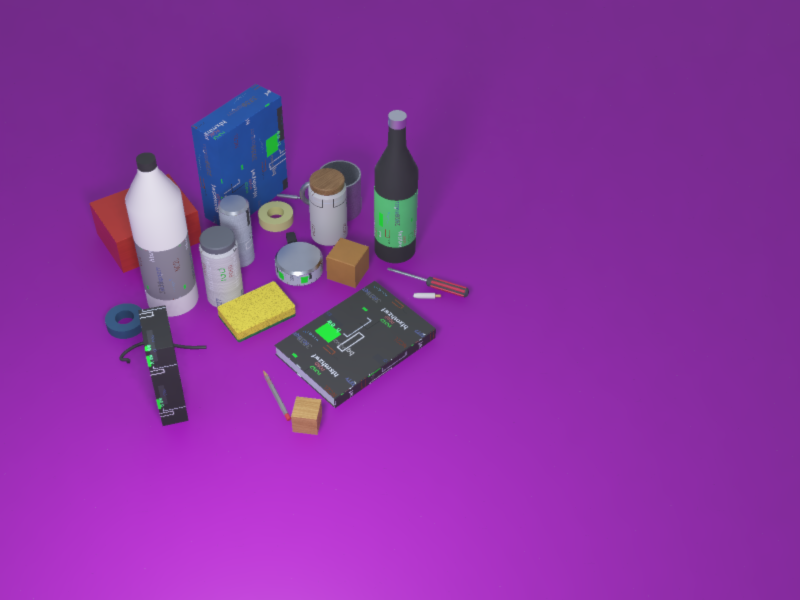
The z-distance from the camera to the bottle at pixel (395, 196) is 1.83 metres.
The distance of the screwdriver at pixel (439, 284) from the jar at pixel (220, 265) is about 0.38 metres.
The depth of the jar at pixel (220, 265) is 1.78 metres.
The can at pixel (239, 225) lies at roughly 1.86 metres from the camera.
